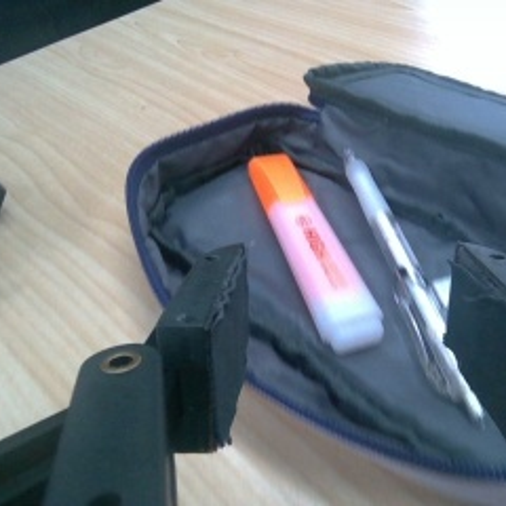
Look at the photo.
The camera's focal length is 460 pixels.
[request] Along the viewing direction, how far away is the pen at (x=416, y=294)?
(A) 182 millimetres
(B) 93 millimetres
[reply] A
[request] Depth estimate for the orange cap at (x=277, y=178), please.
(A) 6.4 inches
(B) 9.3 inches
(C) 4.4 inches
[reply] B
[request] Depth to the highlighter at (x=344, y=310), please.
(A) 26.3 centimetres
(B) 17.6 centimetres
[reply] B
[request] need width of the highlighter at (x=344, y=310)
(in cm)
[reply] 2.3 centimetres.
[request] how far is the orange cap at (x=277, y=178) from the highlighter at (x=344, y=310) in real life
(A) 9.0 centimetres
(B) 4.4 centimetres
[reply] A
